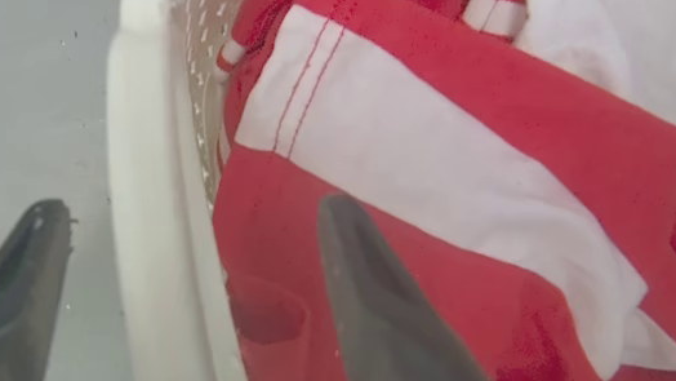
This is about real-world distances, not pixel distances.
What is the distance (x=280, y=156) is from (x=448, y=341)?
0.413 ft

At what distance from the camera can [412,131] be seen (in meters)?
0.202

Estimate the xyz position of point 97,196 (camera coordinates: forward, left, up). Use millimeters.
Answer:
(256, 101, -3)

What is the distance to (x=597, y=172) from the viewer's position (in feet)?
0.696

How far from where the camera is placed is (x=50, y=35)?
25.6cm

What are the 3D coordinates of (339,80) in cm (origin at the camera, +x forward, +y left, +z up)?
(20.0, 0.0, 3.4)

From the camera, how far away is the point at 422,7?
0.734ft

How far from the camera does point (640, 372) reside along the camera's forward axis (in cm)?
27.0

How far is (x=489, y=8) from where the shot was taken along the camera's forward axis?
0.219 metres

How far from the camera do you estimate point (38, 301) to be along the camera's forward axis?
0.265 ft

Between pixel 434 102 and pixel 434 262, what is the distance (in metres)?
0.050

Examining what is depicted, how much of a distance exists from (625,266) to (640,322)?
0.025 meters

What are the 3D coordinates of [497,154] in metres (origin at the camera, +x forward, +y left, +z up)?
(0.206, -0.048, 0.011)

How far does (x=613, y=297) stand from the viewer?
0.727ft

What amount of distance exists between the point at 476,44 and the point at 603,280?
0.085 metres

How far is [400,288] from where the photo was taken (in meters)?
0.086

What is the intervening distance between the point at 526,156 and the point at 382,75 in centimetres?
5.1
